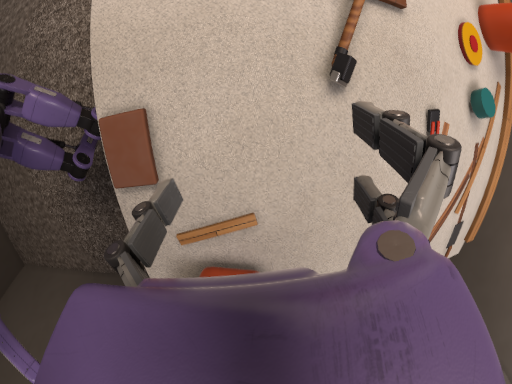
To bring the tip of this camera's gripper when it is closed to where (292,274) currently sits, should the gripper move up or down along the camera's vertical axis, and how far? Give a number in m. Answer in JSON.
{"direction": "down", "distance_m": 0.030}

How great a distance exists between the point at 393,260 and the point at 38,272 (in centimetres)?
278.2

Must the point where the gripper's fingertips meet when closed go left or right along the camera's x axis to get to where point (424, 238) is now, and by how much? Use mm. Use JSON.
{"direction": "right", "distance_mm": 27}

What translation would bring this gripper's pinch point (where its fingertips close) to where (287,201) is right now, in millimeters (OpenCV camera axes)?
(69, 36, 352)

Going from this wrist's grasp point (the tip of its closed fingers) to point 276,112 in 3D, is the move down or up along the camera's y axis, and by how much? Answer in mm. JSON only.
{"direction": "up", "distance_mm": 143}

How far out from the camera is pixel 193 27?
312mm

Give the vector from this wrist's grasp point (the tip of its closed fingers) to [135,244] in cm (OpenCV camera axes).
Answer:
(-6.7, 4.1, -4.8)

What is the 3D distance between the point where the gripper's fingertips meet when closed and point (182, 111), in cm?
31.3

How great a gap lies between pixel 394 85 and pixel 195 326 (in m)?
0.569

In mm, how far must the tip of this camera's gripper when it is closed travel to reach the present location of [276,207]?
362

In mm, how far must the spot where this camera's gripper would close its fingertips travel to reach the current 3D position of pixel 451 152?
113

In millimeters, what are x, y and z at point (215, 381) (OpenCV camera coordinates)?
(-5, 24, 20)

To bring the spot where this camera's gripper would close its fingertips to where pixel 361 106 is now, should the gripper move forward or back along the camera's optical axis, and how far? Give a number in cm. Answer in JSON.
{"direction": "back", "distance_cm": 3.9}

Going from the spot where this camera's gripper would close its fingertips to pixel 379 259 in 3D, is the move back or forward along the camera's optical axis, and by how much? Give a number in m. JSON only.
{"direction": "back", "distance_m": 0.115}

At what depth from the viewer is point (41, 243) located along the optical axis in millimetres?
1305

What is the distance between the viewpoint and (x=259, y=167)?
45.4 centimetres

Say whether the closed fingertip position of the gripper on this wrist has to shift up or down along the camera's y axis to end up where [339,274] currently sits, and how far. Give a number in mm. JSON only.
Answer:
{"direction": "down", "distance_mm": 27}

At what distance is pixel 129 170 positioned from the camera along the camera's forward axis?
39.7cm

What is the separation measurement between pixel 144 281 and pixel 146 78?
1.392ft

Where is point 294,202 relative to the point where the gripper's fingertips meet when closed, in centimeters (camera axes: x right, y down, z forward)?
(8.6, 3.8, 35.6)
